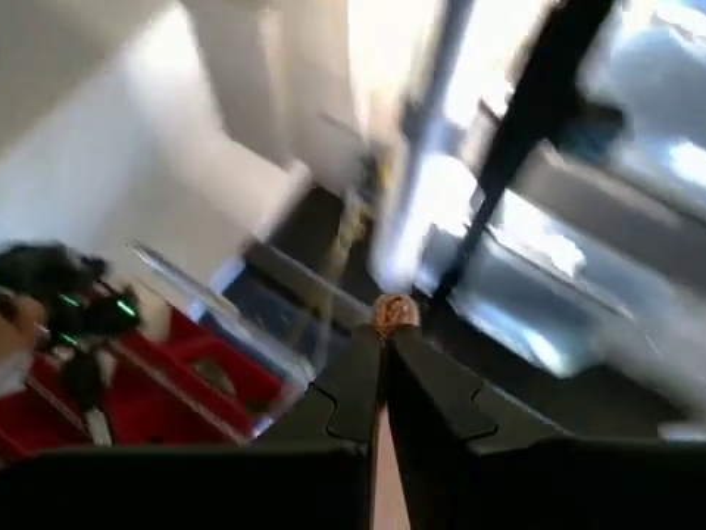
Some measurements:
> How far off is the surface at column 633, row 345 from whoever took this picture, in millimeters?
3523 millimeters
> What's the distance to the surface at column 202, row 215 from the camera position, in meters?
3.812 meters
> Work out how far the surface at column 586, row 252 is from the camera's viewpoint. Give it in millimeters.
3266 millimeters
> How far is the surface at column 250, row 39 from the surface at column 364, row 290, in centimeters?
204.8 centimeters
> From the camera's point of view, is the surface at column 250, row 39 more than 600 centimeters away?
no
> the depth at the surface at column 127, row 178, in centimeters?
336.8 centimeters
